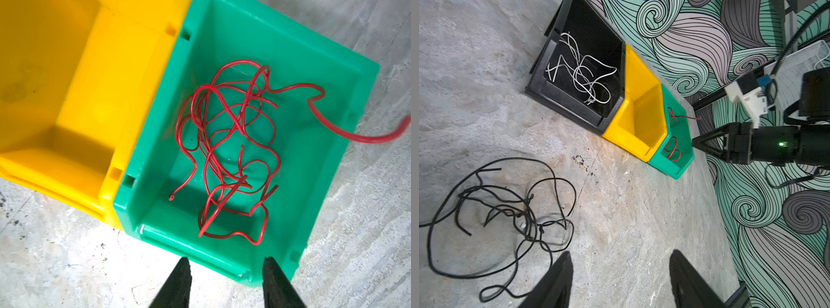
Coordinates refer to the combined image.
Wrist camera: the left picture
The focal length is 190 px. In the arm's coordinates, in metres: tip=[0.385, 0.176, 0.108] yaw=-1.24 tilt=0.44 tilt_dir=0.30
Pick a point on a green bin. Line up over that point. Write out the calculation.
Green bin: at (327, 168)
Going straight down, the gripper lands at: (222, 209)
Offset right in the picture ≈ 0.066 m
Offset up in the picture ≈ 0.044 m
Picture right, in the arm's axes = (cos(yaw), sin(yaw)) = (cos(-1.24), sin(-1.24)) = (0.325, -0.946)
Picture up, in the arm's axes = (-sin(yaw), cos(yaw)) = (0.946, 0.325)
Move = offset right × picture right + offset up × picture up = 0.066 × (0.325, -0.946) + 0.044 × (0.946, 0.325) = (0.063, -0.048) m
Goal = tip + move = (0.385, 0.176) + (0.063, -0.048) = (0.448, 0.128) m
Distance to move = √(0.063² + (-0.048)²) = 0.079 m
Lined up before the move (within 0.02 m)? 0.079 ≥ 0.02, so no
